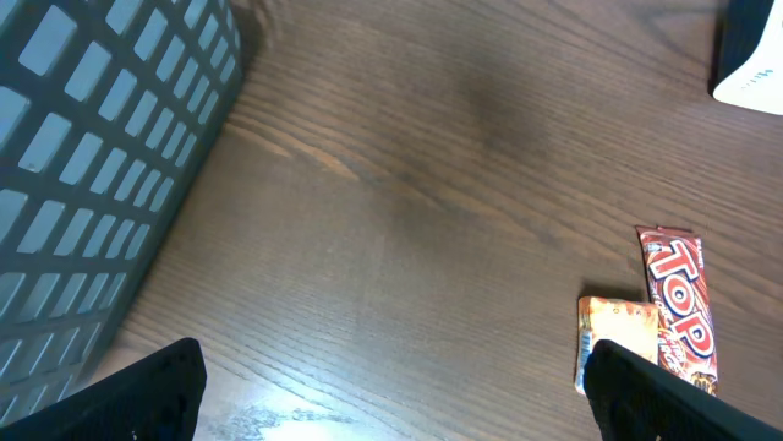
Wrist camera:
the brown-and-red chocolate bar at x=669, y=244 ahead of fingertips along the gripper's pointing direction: 8.9 in
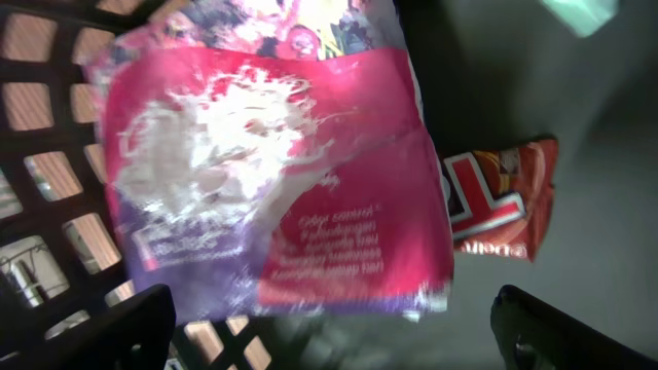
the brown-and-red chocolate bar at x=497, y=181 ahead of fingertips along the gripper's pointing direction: 2.1 in
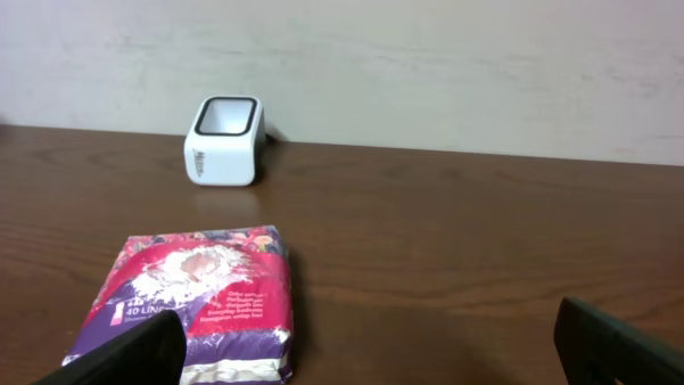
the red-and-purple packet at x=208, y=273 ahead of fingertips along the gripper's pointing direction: 5.4 in
